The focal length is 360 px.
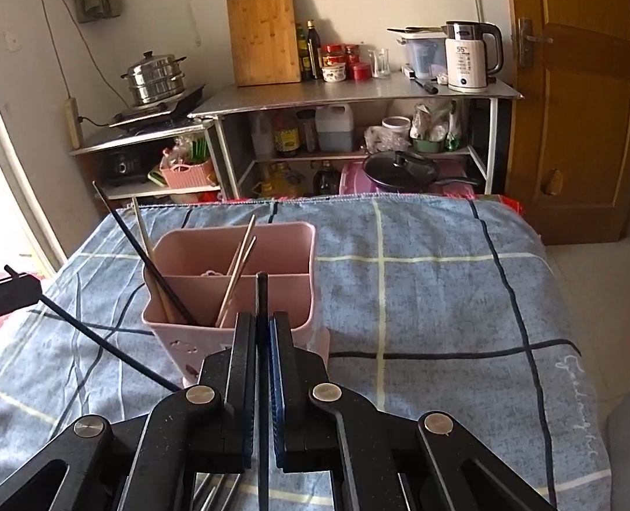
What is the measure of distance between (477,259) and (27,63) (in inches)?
66.38

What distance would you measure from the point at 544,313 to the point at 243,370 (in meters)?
0.395

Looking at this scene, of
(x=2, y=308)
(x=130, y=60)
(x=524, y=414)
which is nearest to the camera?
(x=2, y=308)

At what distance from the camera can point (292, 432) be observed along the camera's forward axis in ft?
0.240

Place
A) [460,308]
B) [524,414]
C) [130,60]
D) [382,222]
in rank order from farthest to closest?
[130,60] → [382,222] → [460,308] → [524,414]

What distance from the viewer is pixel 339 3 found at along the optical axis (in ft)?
4.160

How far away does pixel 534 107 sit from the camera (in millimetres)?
1102

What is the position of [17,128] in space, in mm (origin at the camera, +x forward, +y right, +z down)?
(1001, -1178, -507)

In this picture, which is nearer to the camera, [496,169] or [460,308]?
[460,308]

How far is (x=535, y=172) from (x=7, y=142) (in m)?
2.178

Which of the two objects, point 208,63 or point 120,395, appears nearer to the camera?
point 120,395

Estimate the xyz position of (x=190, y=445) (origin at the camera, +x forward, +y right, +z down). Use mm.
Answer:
(64, -24, 40)

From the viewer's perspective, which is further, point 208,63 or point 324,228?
point 208,63

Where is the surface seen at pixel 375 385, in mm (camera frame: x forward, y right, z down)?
(328, 61, 124)

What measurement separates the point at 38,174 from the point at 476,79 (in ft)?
5.672

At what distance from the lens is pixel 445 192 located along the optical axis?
1311 millimetres

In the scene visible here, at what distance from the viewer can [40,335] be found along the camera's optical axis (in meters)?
0.406

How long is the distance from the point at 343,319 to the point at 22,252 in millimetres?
2446

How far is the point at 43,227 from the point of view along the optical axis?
4.119 ft

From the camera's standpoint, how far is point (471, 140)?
4.730ft

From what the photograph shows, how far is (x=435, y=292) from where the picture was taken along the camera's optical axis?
16.33 inches

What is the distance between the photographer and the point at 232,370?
0.287ft

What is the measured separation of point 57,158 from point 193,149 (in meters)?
0.642
